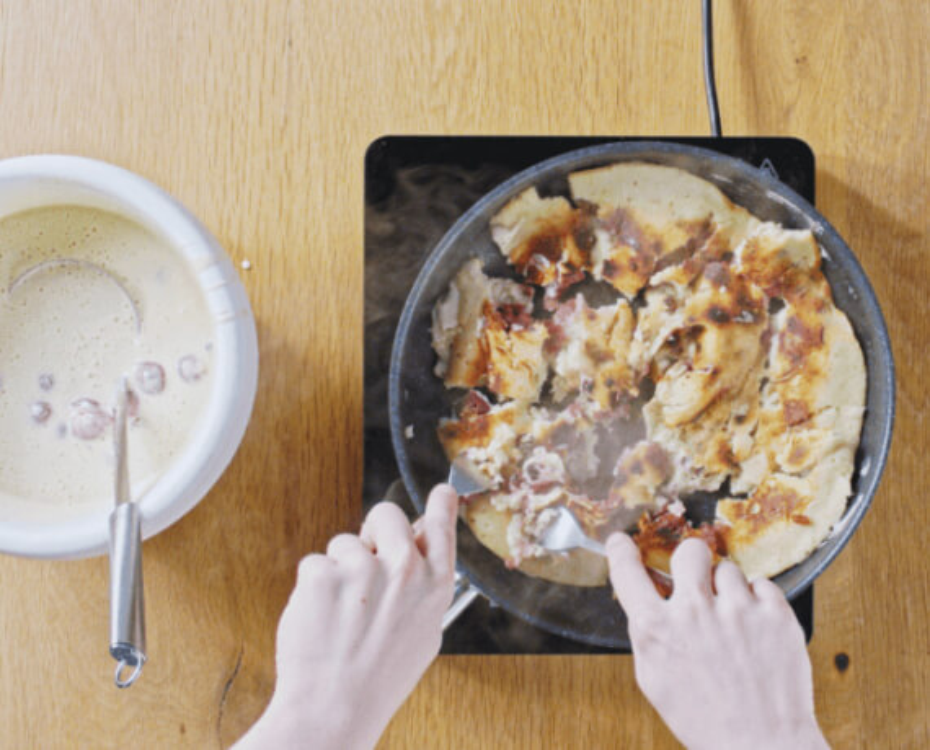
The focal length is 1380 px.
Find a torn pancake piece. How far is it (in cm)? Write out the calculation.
Position in the image: (651, 219)
Edge pixels: (597, 224), (748, 212)
Apparent span = √((748 − 597)² + (224 − 212)²) = 151 px
True span ≈ 8.7 cm
Distance from the camera = focal length × true span / apparent span = 1380 × 8.7 / 151 = 79.5 cm
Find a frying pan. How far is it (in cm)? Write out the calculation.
Position in the image: (438, 401)
Edge pixels: (403, 475), (859, 269)
Apparent span = √((859 − 403)² + (475 − 269)²) = 500 px
True span ≈ 28.2 cm
Distance from the camera = focal length × true span / apparent span = 1380 × 28.2 / 500 = 77.8 cm
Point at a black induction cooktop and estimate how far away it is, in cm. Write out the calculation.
Position in the image: (397, 258)
Edge pixels: (446, 649), (495, 136)
Apparent span = √((495 − 446)² + (649 − 136)²) = 515 px
True span ≈ 30.4 cm
Distance from the camera = focal length × true span / apparent span = 1380 × 30.4 / 515 = 81.5 cm
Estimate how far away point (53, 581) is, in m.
0.82
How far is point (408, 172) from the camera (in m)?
0.81
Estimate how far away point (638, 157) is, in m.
0.78
